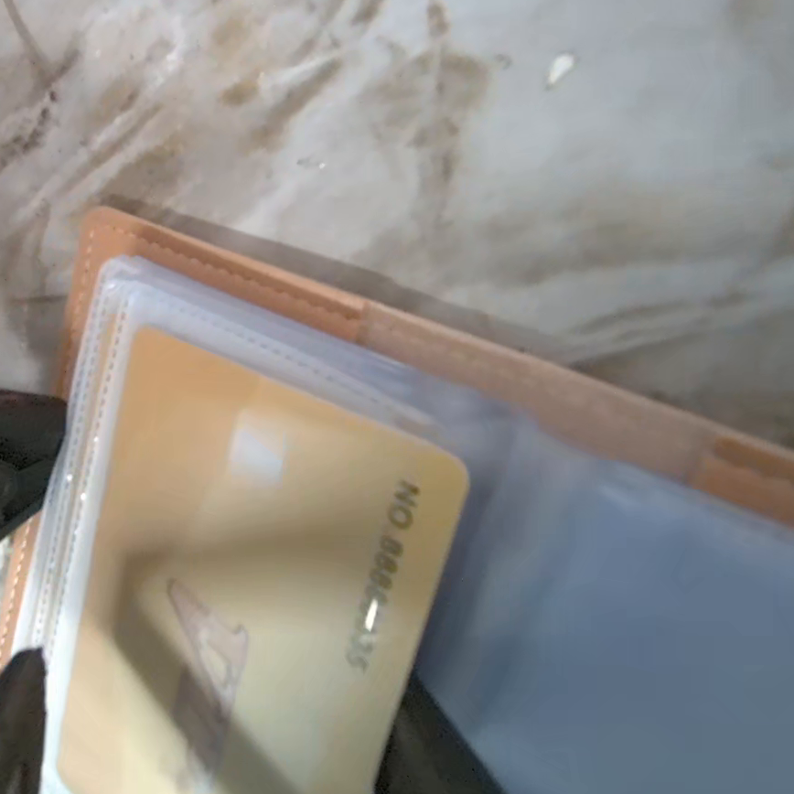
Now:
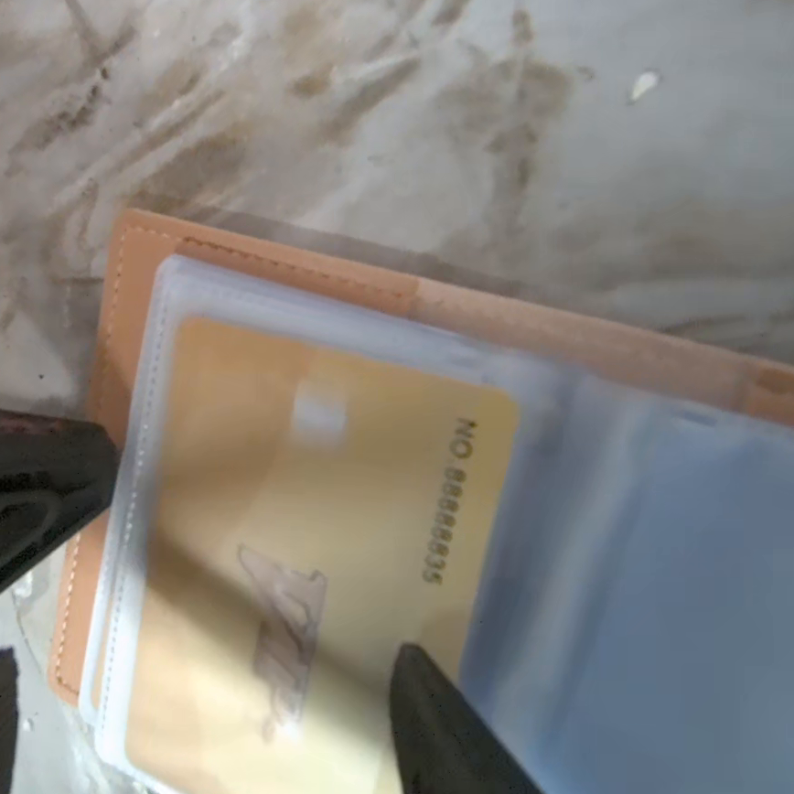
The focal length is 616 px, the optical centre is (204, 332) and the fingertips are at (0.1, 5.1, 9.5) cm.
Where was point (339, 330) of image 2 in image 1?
[284, 360]
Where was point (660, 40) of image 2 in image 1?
[574, 21]
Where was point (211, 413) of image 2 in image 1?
[155, 435]
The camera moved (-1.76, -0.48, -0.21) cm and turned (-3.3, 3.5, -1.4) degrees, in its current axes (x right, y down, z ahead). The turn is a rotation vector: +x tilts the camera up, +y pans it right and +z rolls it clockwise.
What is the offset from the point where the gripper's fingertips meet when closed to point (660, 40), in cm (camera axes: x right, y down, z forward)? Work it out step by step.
In image 1: (574, 21)
Lens distortion: small
Without the rotation = (574, 21) rotated by (3.3, -3.5, 1.4) degrees = (543, -4)
Shift in x = 543 - 660 = -117 px
Pixels from centre = 543 - 204 = 339 px
Depth = (focal length * move right - pixels from centre * move ahead) / shift = (616 * (-1.76) - 339 * (-0.21)) / (-117) = (-1084.16 - (-71.19)) / (-117) = -1012.97 / (-117) = 8.7 cm
Right of the camera ~ 6.5 cm
Down from the camera ~ -3.8 cm
Offset = (right, down, depth) - fingertips = (6.5, -3.8, 8.7) - (0.1, 5.1, 9.5) = (6.4, -8.9, -0.8) cm
Would the fingertips close on that exact spot? no
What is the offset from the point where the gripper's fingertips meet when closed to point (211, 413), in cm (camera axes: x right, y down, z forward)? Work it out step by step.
In image 1: (155, 435)
Lens distortion: small
Without the rotation = (155, 435) rotated by (3.3, -3.5, 1.4) degrees = (115, 398)
Shift in x = 115 - 211 = -96 px
Pixels from centre = 115 - 204 = -89 px
Depth = (focal length * move right - pixels from centre * move ahead) / shift = (616 * (-1.76) - (-89) * (-0.21)) / (-96) = (-1084.16 - 18.69) / (-96) = -1102.85 / (-96) = 11.5 cm
Right of the camera = (x - centre x) * depth / focal length = (211 - 204) * 11.5 / 616 = 0.1 cm
Down from the camera = (y - centre y) * depth / focal length = (413 - 332) * 11.5 / 616 = 1.5 cm
Offset = (right, down, depth) - fingertips = (0.1, 1.5, 11.5) - (0.1, 5.1, 9.5) = (0.0, -3.6, 2.0) cm
Would the fingertips close on that exact spot? no
